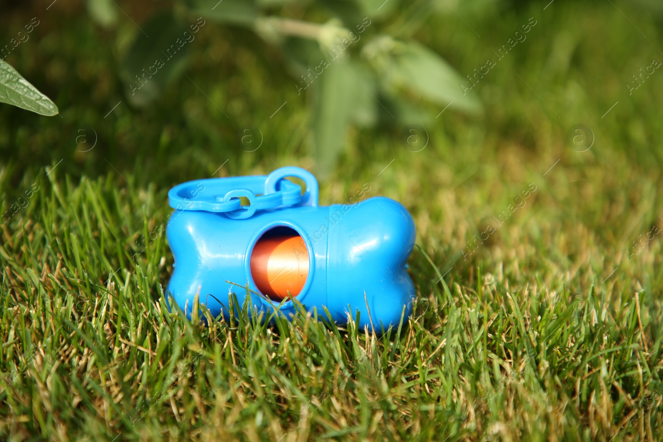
Question: farther from camera: the bone-shaped dog waste bag holder at [290, 249] or the blurred green leaf at [341, 109]?
Answer: The blurred green leaf, I'd say.

Question: how far apart the bone-shaped dog waste bag holder at [290, 249] and the spot at pixel [285, 105]
Answer: Straight line: 177 millimeters.

Question: farther from camera: the spot at pixel [175, 15] or the spot at pixel [469, 357]?
Answer: The spot at pixel [175, 15] is more distant.

Question: Measure the orange roll of waste bags at [280, 266] to the blurred green leaf at [341, 109], straight line.
Answer: Close to 109 millimeters.

Question: Quick one: depth of the spot at pixel [319, 298]?
Answer: That's 281 millimeters.

